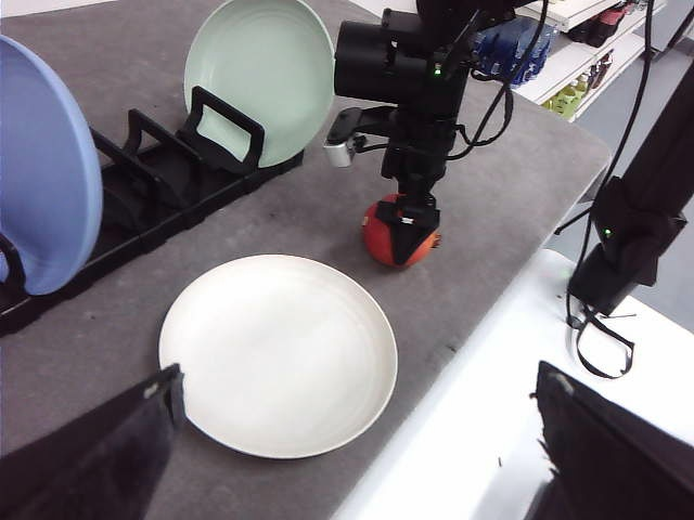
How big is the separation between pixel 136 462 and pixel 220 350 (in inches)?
13.63

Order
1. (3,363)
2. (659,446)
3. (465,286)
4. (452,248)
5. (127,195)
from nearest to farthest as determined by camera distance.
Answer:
1. (659,446)
2. (3,363)
3. (127,195)
4. (465,286)
5. (452,248)

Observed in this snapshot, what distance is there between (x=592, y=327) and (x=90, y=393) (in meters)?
0.510

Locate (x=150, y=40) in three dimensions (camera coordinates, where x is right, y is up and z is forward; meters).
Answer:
(-0.323, 0.336, 0.761)

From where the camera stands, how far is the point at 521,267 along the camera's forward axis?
0.613m

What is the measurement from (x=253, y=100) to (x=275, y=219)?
156 millimetres

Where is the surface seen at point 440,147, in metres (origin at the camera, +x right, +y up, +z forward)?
(0.073, 0.102, 0.450)

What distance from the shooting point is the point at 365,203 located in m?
0.625

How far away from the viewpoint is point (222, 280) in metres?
0.468

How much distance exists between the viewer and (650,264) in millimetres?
513

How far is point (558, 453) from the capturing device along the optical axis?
110 millimetres

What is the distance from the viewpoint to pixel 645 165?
1.543ft

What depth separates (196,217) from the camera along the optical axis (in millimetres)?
528

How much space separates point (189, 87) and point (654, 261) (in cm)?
56.2

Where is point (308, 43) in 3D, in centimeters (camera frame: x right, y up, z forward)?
(-6.0, 24.7, 56.6)

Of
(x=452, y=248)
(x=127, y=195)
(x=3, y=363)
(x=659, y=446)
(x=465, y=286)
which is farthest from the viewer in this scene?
(x=452, y=248)

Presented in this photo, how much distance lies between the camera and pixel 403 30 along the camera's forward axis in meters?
0.393

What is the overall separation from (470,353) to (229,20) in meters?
0.474

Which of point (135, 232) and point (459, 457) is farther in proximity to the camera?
point (135, 232)

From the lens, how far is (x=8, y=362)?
38.7 centimetres

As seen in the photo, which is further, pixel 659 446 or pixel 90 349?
pixel 90 349

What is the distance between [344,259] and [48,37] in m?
0.550

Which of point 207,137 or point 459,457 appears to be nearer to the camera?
point 459,457
